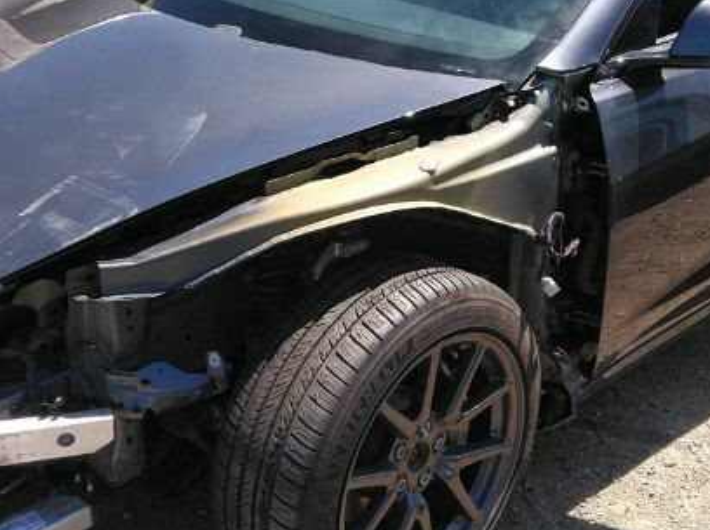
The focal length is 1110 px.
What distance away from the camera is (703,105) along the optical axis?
2665mm

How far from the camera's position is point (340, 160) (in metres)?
2.21

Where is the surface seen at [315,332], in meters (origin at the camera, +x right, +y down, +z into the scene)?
(-0.07, 0.13, 2.10)

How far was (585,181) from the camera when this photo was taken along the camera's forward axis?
99.7 inches

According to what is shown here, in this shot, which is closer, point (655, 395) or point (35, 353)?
point (35, 353)

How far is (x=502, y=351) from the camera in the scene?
7.77 ft

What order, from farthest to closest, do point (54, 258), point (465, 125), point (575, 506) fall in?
point (575, 506) > point (465, 125) > point (54, 258)

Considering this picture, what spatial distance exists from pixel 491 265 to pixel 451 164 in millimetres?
360

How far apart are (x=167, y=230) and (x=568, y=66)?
973 millimetres

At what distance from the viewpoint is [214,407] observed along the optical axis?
2197 millimetres

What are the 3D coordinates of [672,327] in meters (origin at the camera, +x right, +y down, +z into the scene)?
(0.84, 0.16, 2.94)

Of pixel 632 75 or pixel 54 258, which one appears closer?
pixel 54 258

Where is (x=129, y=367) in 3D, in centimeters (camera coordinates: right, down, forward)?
(-41, 19, 203)

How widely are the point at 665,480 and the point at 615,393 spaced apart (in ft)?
1.32

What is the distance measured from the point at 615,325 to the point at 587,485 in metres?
0.46

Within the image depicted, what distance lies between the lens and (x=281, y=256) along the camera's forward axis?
88.1 inches

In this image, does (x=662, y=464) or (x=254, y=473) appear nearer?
(x=254, y=473)

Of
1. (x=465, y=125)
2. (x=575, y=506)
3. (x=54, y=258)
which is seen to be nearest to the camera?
(x=54, y=258)

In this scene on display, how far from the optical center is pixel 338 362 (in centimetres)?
206

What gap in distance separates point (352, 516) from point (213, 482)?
33 cm

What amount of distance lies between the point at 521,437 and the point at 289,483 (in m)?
0.70

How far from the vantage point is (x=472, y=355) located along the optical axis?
2331 millimetres

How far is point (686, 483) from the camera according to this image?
2.91m
